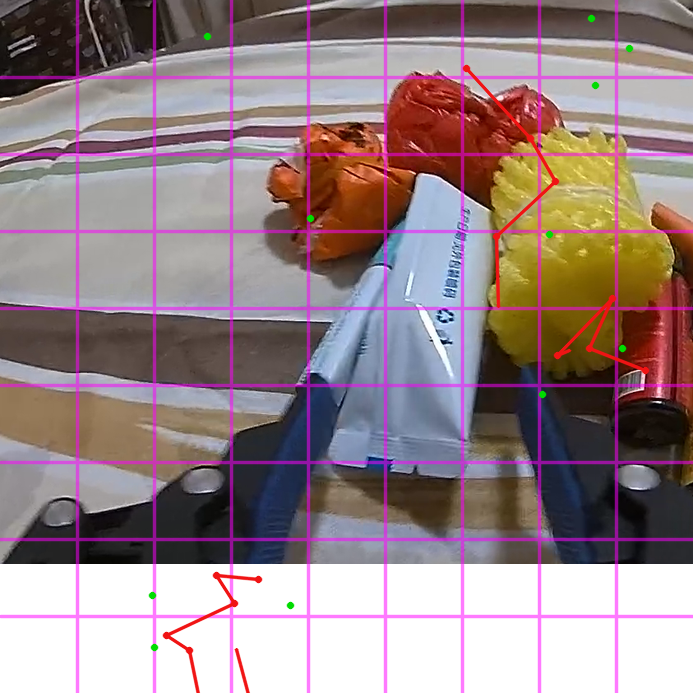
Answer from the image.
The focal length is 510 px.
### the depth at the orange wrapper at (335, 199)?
In this image, the depth of the orange wrapper at (335, 199) is roughly 172 millimetres.

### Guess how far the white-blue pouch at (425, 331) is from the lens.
Measured from the camera, the white-blue pouch at (425, 331) is 122 millimetres away.

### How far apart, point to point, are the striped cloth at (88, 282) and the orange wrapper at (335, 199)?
Measured in 3D, the distance from the striped cloth at (88, 282) to the orange wrapper at (335, 199) is 114 millimetres.

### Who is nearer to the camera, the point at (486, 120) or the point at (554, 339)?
Of the point at (486, 120) and the point at (554, 339), the lower depth value goes to the point at (554, 339).

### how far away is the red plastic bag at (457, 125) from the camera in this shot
In this image, the depth of the red plastic bag at (457, 125) is roughly 179 millimetres.

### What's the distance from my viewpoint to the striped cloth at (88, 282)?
By my estimate, the striped cloth at (88, 282) is 197 millimetres from the camera.

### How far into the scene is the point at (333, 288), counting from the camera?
The point at (333, 288) has a depth from the camera of 178 millimetres.

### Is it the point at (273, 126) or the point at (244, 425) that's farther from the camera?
In this photo, of the point at (273, 126) and the point at (244, 425), the more distant one is the point at (273, 126).

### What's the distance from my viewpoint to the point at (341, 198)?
Along the camera's viewing axis, the point at (341, 198) is 168 millimetres out.

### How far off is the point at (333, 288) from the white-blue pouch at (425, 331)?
Measured in 3D, the distance from the white-blue pouch at (425, 331) to the point at (333, 288) is 61 millimetres.

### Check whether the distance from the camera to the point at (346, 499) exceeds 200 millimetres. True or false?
False

